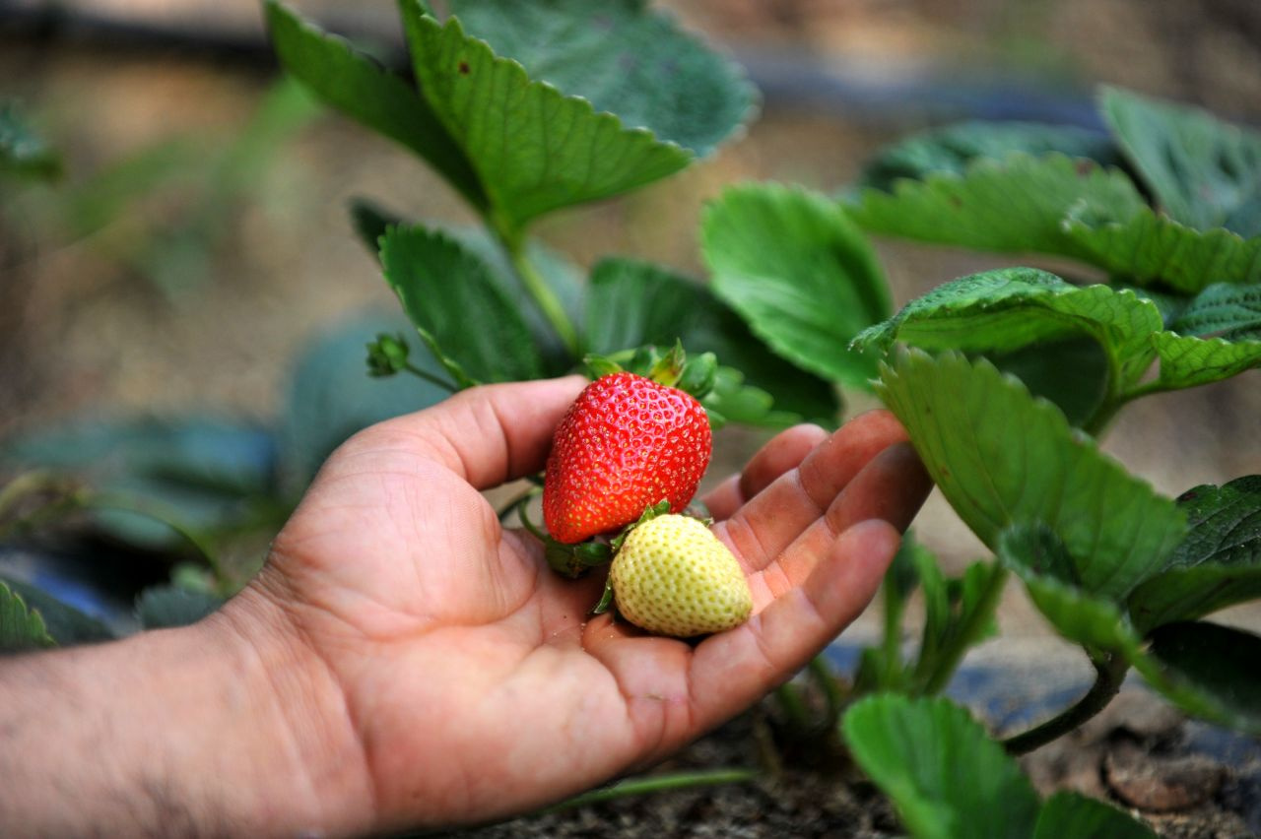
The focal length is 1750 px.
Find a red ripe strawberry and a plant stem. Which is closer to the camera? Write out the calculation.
Red ripe strawberry: pixel (623, 456), depth ≈ 41.7 cm
Plant stem: pixel (656, 786), depth ≈ 46.3 cm
Compare the depths: 41.7 < 46.3
Closer: red ripe strawberry
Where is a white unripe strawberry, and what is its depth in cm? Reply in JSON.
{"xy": [679, 580], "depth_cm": 39.7}
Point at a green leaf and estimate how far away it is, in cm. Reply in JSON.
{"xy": [1028, 469], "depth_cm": 36.1}
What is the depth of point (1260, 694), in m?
0.366
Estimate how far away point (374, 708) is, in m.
0.388
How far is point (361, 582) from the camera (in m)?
0.401
